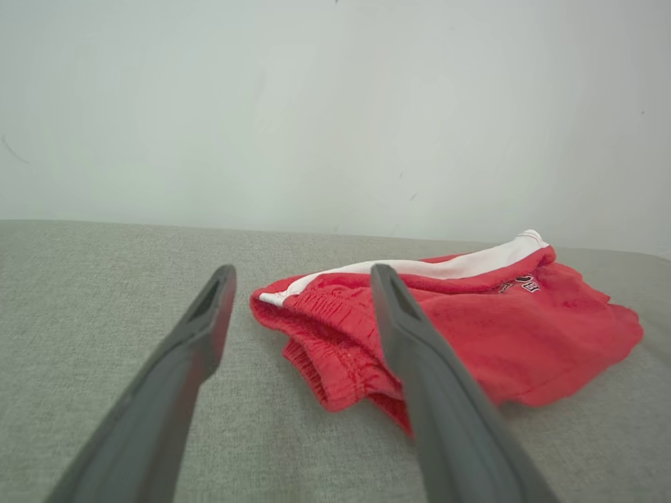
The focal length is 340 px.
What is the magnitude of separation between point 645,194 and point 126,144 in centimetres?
88.5

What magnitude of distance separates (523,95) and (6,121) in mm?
693

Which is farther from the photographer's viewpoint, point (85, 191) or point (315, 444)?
point (85, 191)

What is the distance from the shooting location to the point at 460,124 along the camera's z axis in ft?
1.689

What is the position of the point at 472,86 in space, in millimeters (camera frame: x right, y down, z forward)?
(190, -231, 493)

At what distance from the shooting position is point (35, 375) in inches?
5.78

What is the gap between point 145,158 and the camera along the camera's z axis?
0.419 meters

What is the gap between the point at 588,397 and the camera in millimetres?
219

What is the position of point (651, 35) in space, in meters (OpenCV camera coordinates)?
(0.463, -0.317, 0.518)

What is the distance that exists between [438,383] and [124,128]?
1.550 feet

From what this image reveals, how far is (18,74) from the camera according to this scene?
341 millimetres

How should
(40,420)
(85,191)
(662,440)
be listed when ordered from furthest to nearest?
(85,191)
(662,440)
(40,420)

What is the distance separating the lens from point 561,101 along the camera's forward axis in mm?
537

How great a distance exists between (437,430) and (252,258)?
244 mm

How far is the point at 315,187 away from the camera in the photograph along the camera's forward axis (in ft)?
1.643

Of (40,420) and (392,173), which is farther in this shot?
(392,173)

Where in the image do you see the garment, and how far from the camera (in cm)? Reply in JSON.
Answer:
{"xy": [523, 335], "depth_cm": 19.8}

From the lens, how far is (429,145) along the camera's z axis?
1.702 feet
